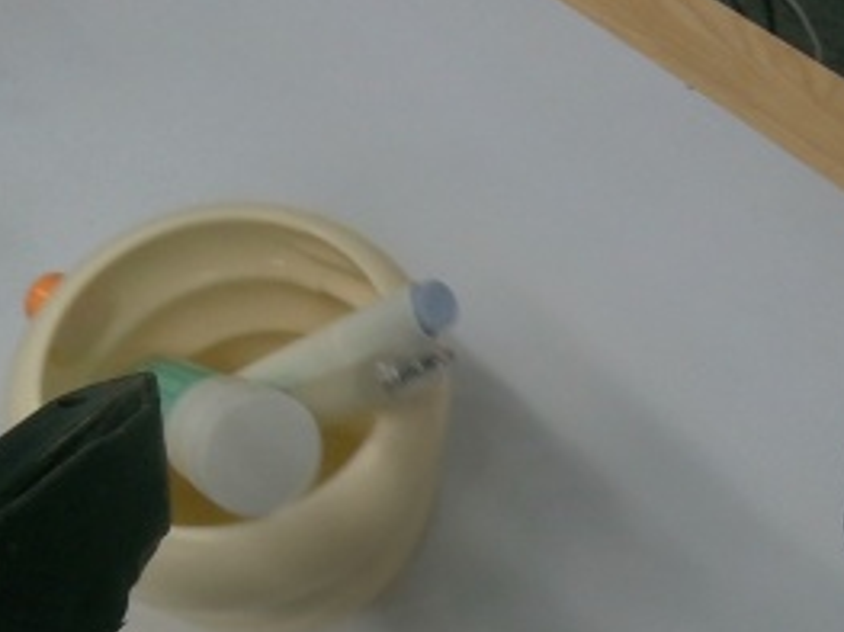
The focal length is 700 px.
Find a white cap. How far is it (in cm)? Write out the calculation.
Position in the image: (239, 444)
Edge pixels: (187, 392), (300, 492)
Size in pixels = √((300 - 187)² + (492 - 392)²) = 151 px
Physical size ≈ 3.0 cm
Distance from the camera = focal length · physical size / size in pixels = 700 · 3.0 / 151 = 13.9 cm
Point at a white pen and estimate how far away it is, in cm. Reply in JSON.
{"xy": [351, 344], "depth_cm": 14.9}
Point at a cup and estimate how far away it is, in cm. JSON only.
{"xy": [303, 546], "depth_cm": 14.3}
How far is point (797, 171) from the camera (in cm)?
32.3
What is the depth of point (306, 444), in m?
0.143
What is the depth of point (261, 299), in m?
0.209
